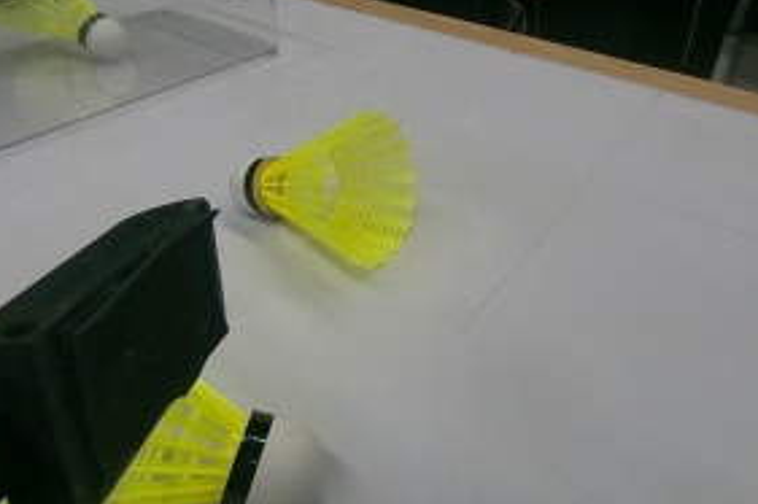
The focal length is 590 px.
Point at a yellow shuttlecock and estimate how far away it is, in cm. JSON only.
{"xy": [335, 187], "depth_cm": 26.1}
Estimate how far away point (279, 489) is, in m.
0.154
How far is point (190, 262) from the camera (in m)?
0.077
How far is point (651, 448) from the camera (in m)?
0.185
